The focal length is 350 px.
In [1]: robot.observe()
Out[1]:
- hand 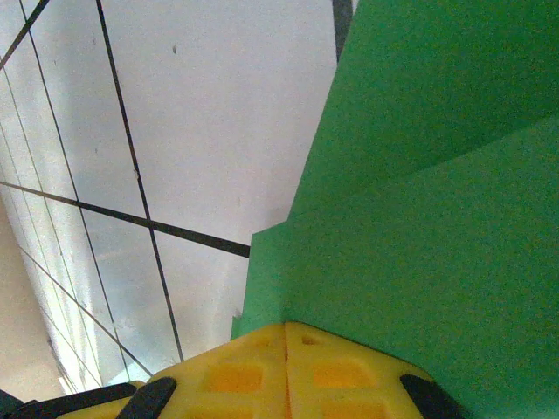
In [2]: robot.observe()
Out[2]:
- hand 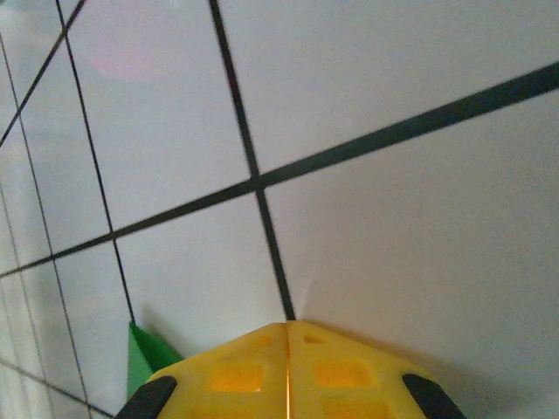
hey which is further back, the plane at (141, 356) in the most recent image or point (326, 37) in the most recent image the plane at (141, 356) in the most recent image
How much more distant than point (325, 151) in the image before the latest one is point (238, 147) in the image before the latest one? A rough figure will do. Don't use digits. twenty-two millimetres
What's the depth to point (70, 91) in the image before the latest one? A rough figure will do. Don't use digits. one hundred sixty-six millimetres
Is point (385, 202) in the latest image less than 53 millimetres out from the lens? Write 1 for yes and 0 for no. 0
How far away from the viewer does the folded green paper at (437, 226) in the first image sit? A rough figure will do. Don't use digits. fifty-four millimetres
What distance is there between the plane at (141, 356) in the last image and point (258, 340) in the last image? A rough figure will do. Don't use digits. eighty-six millimetres
